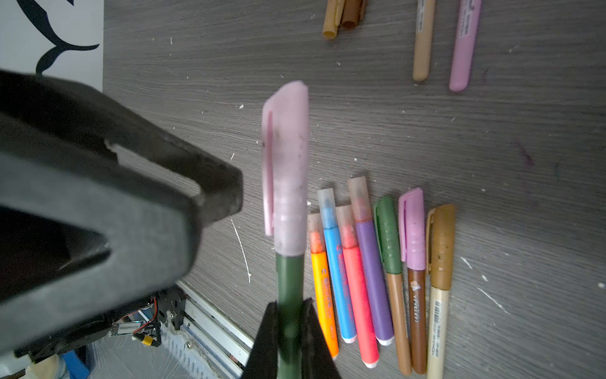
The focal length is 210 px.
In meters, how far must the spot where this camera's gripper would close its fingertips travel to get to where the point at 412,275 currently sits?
0.119

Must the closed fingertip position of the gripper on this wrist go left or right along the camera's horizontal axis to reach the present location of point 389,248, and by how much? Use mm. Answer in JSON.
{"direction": "right", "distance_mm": 81}

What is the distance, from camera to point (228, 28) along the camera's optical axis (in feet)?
0.851

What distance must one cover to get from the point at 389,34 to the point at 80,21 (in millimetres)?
629

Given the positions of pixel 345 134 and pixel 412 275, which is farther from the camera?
pixel 345 134

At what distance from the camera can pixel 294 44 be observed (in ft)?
0.705

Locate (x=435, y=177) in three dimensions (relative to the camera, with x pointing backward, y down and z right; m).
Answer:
(-0.162, -0.010, 0.111)

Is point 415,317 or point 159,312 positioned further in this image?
point 159,312

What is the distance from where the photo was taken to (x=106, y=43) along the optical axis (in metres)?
0.426

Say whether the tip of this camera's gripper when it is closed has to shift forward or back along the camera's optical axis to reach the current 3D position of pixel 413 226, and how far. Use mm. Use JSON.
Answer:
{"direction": "forward", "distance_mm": 66}

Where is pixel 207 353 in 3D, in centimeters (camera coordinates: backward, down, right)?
(-31.2, 22.4, -12.3)

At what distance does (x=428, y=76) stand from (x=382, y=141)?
0.053 meters

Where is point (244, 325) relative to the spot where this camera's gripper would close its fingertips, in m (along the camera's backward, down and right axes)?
(-0.183, 0.114, -0.060)

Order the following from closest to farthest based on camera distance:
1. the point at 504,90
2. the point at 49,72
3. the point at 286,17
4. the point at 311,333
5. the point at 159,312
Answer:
the point at 311,333 < the point at 504,90 < the point at 286,17 < the point at 159,312 < the point at 49,72

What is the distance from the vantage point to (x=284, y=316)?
0.267ft

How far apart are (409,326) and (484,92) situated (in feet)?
0.567

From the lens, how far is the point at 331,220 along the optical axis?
0.194 meters

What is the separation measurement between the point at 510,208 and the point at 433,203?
0.043 m

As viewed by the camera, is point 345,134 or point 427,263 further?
point 345,134

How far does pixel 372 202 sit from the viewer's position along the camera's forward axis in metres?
0.187

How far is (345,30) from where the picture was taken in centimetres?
18.8

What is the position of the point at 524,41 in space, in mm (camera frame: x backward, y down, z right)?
(-133, -88, 147)

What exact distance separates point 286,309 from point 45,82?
110 millimetres

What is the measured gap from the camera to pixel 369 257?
17.8 centimetres

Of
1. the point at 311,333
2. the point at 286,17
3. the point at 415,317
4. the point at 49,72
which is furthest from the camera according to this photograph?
the point at 49,72

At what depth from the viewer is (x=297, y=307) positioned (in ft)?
0.271

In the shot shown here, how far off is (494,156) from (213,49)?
0.310m
